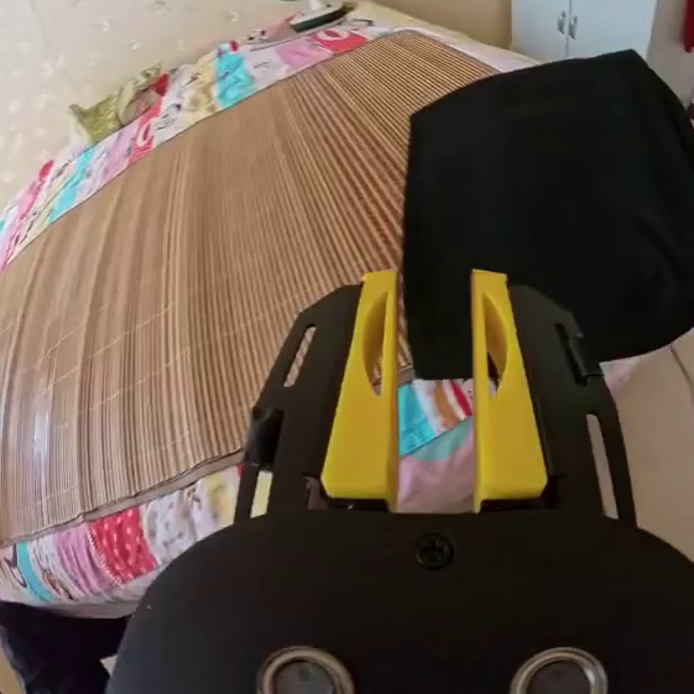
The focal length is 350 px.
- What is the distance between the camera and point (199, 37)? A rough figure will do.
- 1.17 meters
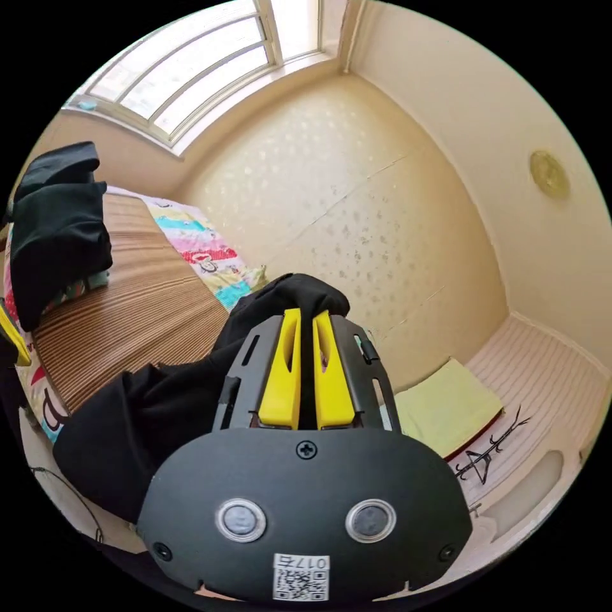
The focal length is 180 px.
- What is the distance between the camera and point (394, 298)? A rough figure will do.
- 1.87 meters
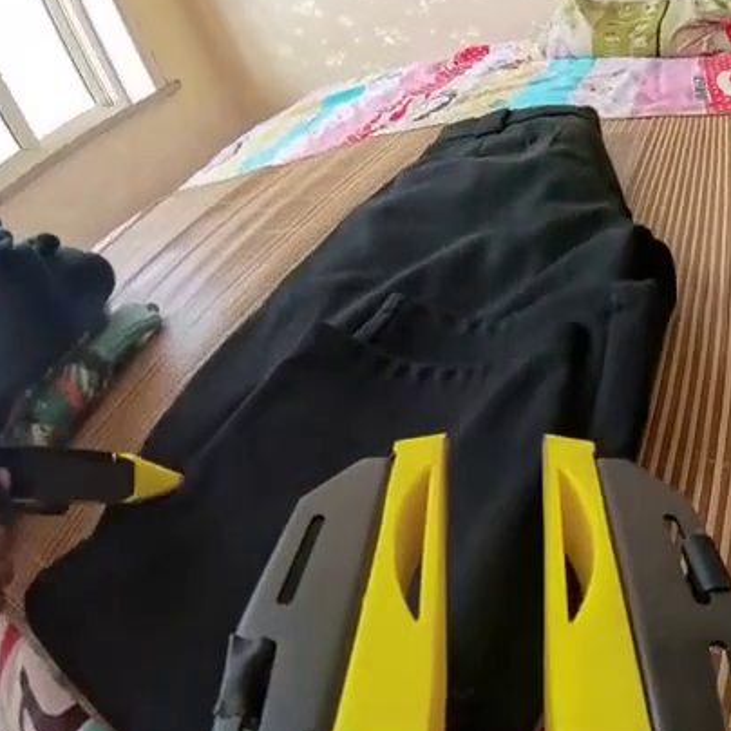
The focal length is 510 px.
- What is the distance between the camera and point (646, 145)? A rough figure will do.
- 0.61 meters
